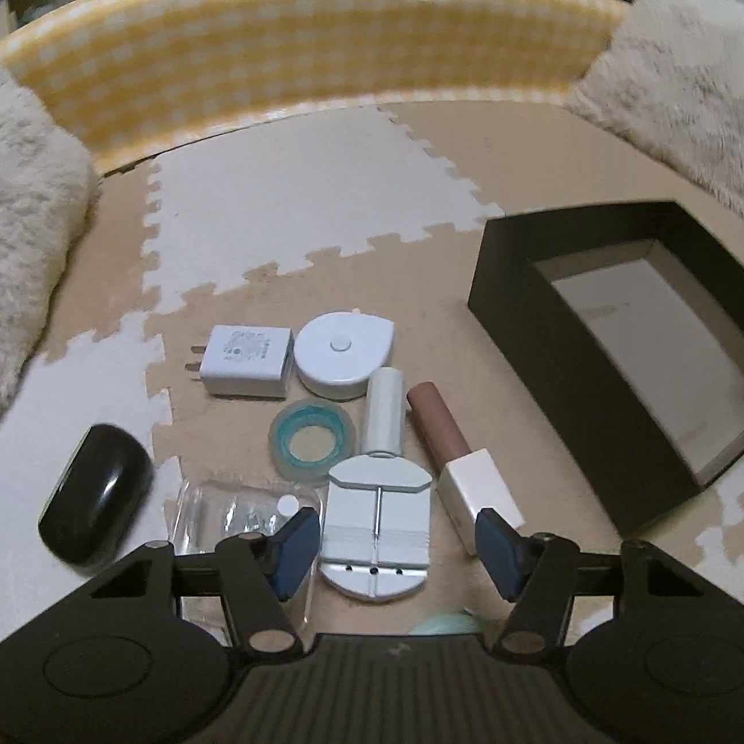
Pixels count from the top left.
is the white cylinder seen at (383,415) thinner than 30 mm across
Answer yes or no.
Yes.
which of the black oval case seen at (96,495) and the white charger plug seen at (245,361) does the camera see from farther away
The white charger plug.
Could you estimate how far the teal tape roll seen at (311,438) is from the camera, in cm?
21.5 cm.
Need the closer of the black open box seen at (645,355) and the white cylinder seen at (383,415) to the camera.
The white cylinder.
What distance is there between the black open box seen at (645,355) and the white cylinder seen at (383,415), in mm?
192 mm.
